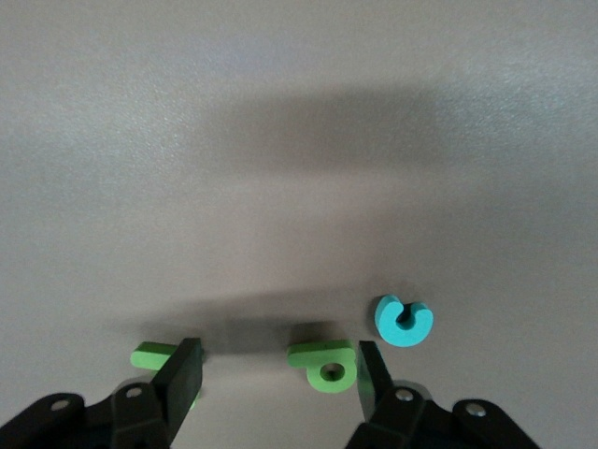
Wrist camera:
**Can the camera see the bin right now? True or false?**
False

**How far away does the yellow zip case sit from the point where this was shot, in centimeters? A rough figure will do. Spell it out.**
Can't see any yellow zip case

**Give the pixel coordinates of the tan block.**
Not in the image

